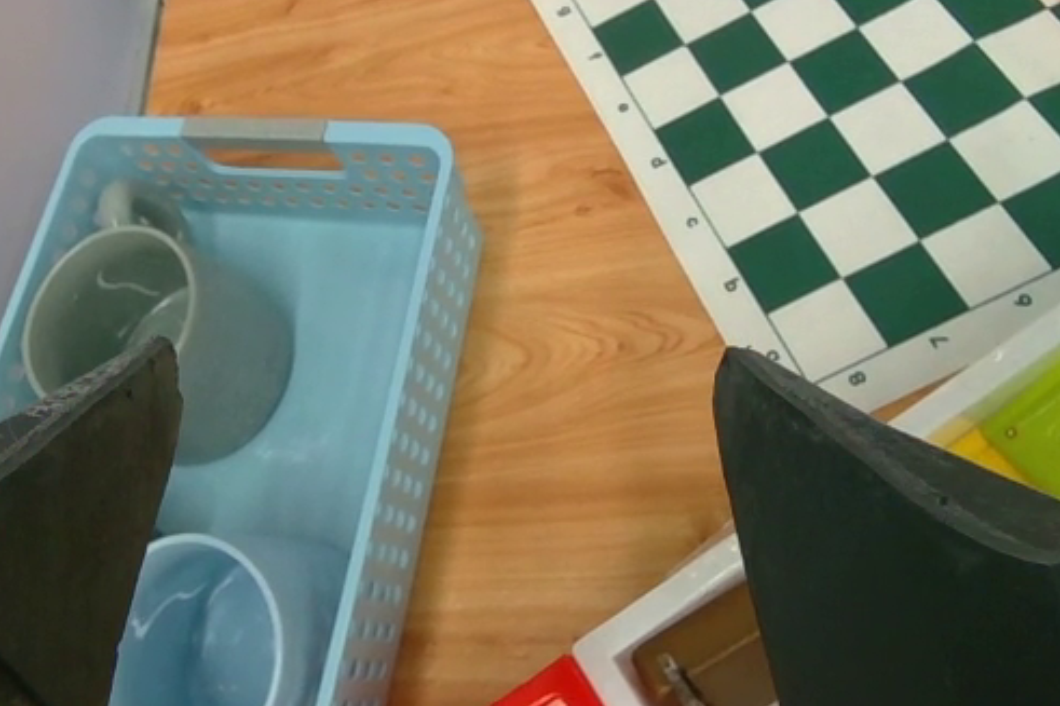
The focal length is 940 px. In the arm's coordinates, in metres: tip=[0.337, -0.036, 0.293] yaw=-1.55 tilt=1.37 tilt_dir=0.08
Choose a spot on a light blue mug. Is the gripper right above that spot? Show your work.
Light blue mug: pixel (232, 616)
Spot straight below the gripper: (657, 590)
Gap right in the image ≈ -0.184 m
Gap up in the image ≈ -0.008 m
Image right, in the arm's axes = (cos(yaw), sin(yaw)) = (cos(-1.55), sin(-1.55)) = (0.021, -1.000)
Image up, in the arm's axes = (-sin(yaw), cos(yaw)) = (1.000, 0.021)
Move = gap right · image right + gap up · image up = -0.184 · (0.021, -1.000) + (-0.008) · (1.000, 0.021) = (-0.012, 0.184) m
Goal = tip + move = (0.337, -0.036) + (-0.012, 0.184) = (0.325, 0.148) m
Length of the move = √((-0.012)² + 0.184²) = 0.184 m
Lined up (within 0.02 m)? 0.184 ≥ 0.02, so no
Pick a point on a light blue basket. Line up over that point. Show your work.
Light blue basket: pixel (352, 238)
Spot straight below the gripper: (657, 590)
Gap right in the image ≈ -0.140 m
Gap up in the image ≈ 0.179 m
Image right, in the arm's axes = (cos(yaw), sin(yaw)) = (cos(-1.55), sin(-1.55)) = (0.021, -1.000)
Image up, in the arm's axes = (-sin(yaw), cos(yaw)) = (1.000, 0.021)
Move = gap right · image right + gap up · image up = -0.140 · (0.021, -1.000) + 0.179 · (1.000, 0.021) = (0.176, 0.144) m
Goal = tip + move = (0.337, -0.036) + (0.176, 0.144) = (0.513, 0.108) m
Length of the move = √(0.176² + 0.144²) = 0.227 m
Lined up before the move (within 0.02 m)? 0.227 ≥ 0.02, so no
